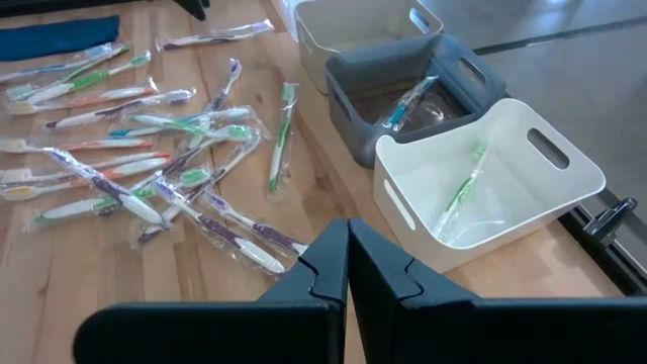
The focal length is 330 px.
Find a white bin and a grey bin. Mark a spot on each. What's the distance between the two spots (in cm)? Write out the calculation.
White bin: at (527, 190), depth ~ 38.9 cm
Grey bin: at (374, 74), depth ~ 45.5 cm
Gap in the image plane ~ 23.4 cm
Depth gap = 45.5 - 38.9 = 6.6 cm
Total distance = sqrt(gap in the image plane**2 + depth gap**2) = sqrt(23.4**2 + 6.6**2) = 24.3 cm
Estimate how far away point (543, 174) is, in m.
0.368
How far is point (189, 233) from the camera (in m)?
0.353
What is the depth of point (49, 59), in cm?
53.4
